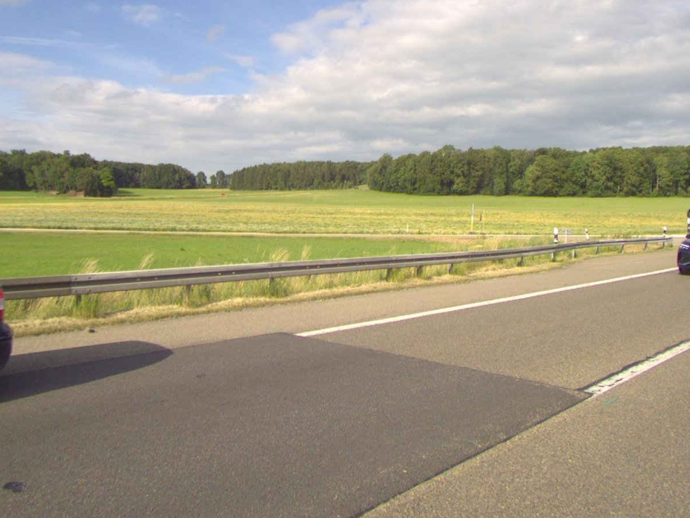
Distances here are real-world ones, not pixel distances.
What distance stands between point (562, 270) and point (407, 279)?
23.9 ft

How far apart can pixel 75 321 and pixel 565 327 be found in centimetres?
720

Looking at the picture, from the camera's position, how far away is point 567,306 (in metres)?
11.1

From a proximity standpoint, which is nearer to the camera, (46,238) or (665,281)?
(665,281)

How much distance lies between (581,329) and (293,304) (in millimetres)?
4924

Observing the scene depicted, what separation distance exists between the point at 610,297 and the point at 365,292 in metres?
5.01

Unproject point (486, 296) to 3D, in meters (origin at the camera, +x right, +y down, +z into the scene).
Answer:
(2.98, 0.74, 12.58)

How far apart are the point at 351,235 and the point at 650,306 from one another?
52.2 m

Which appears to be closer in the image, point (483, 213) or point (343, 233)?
point (483, 213)

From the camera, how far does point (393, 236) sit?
6289cm

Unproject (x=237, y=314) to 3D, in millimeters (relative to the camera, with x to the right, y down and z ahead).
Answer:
(-1815, 887, 9533)

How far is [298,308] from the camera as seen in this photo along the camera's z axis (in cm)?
1037

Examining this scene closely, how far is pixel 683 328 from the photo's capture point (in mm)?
8860

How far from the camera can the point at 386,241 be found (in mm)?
59809

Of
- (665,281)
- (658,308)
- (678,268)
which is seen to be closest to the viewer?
(658,308)

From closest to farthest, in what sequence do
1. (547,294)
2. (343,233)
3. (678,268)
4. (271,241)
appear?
(547,294) < (678,268) < (271,241) < (343,233)

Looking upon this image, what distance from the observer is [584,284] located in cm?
1531

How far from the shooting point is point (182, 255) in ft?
131

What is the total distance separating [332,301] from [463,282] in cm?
505

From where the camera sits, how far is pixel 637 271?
1926 cm

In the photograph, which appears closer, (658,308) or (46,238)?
(658,308)

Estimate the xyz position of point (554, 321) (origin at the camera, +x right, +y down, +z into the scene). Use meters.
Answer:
(3.23, 0.92, 9.35)

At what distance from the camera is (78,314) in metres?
8.55
